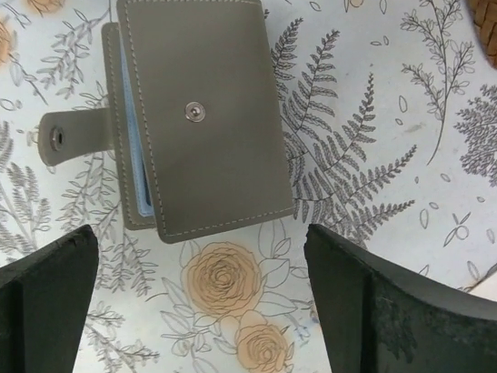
Operator: For a narrow frame that holds only half the photo, left or right, which half should go in so the part of the floral cloth located at (435, 144) is excluded?
A: right
B: left
Robot: B
Operator: To slide the floral cloth located at (435, 144) away from the centre of the photo, which side of it should I push, left or right?
A: right
B: left
Robot: B
